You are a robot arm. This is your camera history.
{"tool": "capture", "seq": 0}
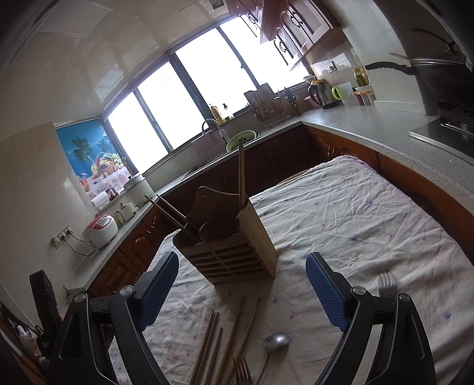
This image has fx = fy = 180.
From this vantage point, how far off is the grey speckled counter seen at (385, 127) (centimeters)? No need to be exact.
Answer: ~43 cm
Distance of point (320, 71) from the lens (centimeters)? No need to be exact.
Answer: ~137 cm
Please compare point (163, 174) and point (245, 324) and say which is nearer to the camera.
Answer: point (245, 324)
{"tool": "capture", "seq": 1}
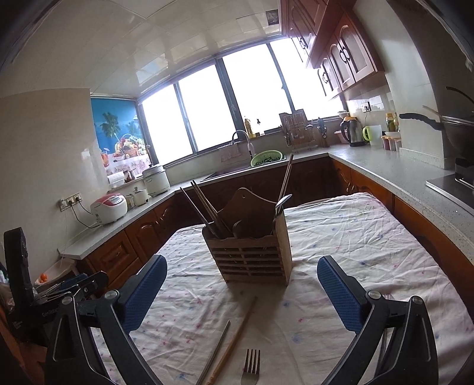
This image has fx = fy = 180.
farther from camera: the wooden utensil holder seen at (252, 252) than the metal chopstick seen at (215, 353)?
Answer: yes
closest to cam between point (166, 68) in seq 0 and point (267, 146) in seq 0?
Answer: point (267, 146) in seq 0
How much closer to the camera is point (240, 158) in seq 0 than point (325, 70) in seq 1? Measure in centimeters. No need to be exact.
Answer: 96 cm
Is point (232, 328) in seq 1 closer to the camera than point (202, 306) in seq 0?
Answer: yes
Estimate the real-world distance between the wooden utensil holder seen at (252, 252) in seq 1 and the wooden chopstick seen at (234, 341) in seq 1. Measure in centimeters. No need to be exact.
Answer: ~16 cm
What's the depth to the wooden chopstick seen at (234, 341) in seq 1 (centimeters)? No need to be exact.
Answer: ~22 cm
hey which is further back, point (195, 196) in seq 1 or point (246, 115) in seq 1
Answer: point (246, 115) in seq 1
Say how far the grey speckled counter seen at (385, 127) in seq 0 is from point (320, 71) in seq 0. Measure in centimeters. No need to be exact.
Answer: ~149 cm
